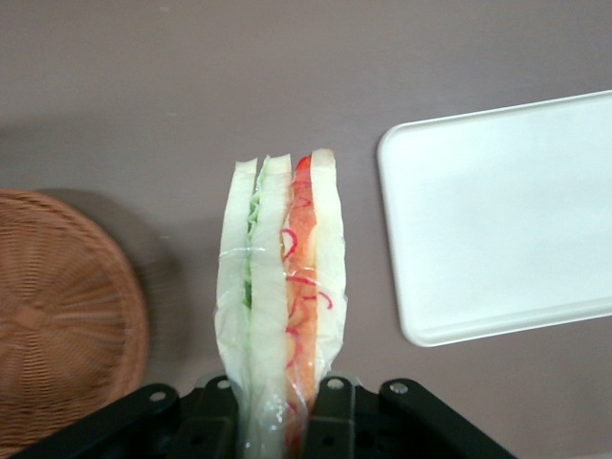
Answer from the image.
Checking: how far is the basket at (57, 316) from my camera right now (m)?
Roughly 0.423 m.
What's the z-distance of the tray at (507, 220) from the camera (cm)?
I'd estimate 43.9 cm.
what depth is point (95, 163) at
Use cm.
42.3 cm or so.
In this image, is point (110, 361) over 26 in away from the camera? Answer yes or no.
No
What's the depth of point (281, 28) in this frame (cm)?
41.2 cm or so.
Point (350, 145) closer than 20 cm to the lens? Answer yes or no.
No
